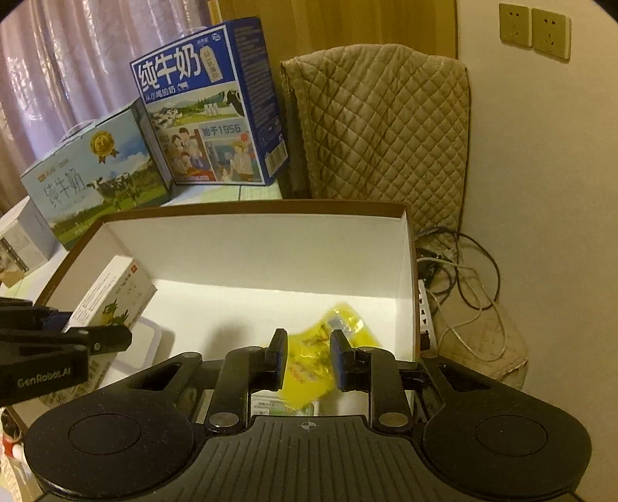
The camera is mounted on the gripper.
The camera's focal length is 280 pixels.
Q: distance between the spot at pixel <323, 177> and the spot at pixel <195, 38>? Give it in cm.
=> I'd say 36.5 centimeters.
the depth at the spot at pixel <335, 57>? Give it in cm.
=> Its depth is about 42.6 centimeters.
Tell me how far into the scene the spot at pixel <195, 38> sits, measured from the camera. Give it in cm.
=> 29.1 centimeters or so.
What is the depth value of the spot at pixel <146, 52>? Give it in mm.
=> That's 883 millimeters.
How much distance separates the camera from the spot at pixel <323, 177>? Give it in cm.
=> The spot at pixel <323, 177> sits about 56.6 centimeters away.
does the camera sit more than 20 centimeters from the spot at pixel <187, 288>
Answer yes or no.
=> Yes.
